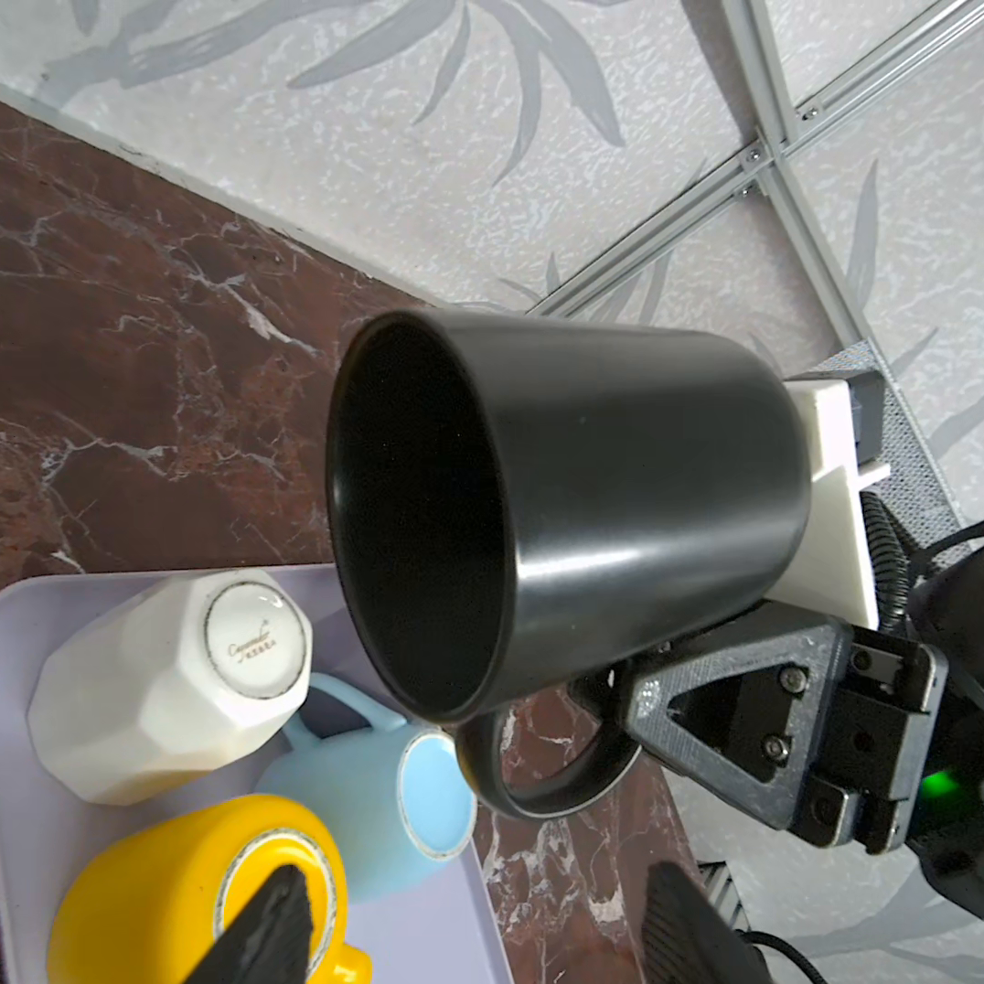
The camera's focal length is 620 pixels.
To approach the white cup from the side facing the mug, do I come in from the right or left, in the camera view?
right
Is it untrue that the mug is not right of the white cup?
yes
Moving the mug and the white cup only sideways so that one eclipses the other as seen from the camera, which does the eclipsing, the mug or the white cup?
the mug
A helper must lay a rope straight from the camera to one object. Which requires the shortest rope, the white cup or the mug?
the mug
